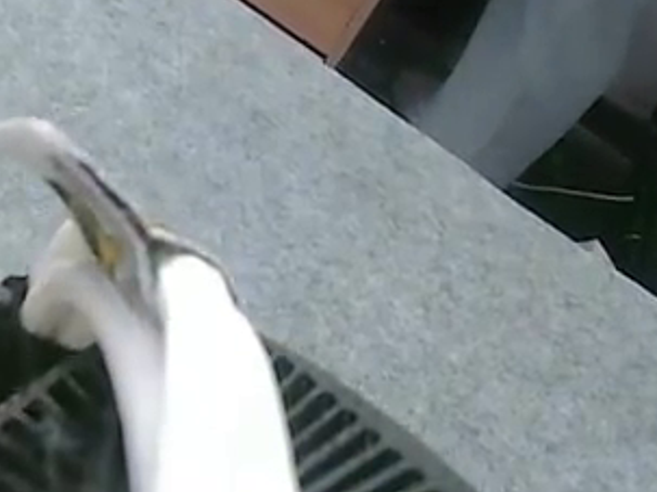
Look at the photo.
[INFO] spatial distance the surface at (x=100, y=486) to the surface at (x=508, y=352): 40cm.
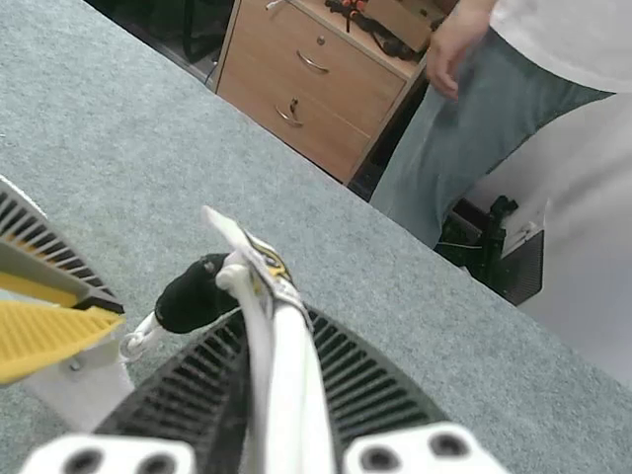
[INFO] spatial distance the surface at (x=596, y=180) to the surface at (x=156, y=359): 139cm.
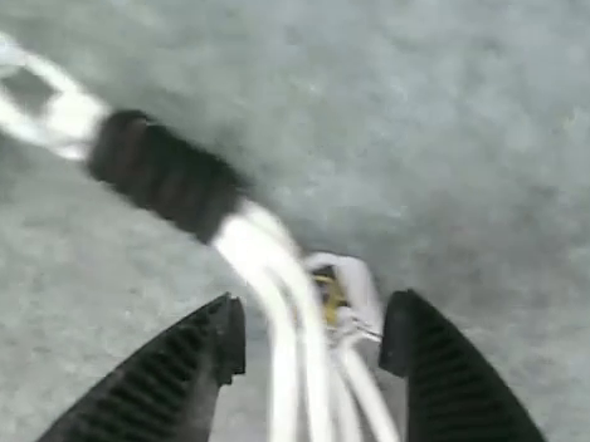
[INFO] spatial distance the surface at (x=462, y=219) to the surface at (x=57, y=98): 9cm.
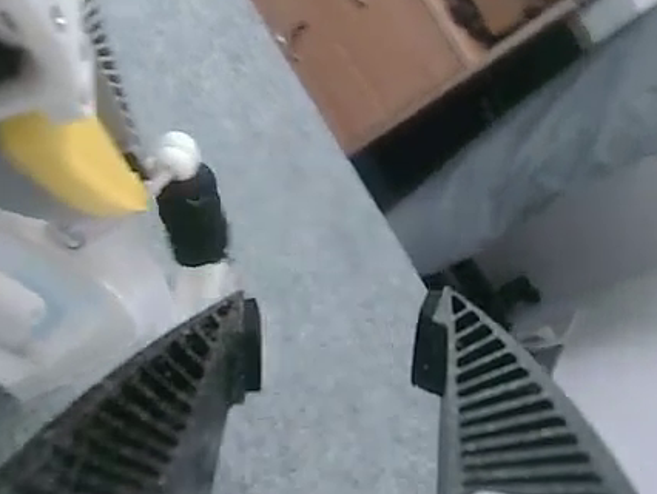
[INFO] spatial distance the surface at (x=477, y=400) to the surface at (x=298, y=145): 48cm.
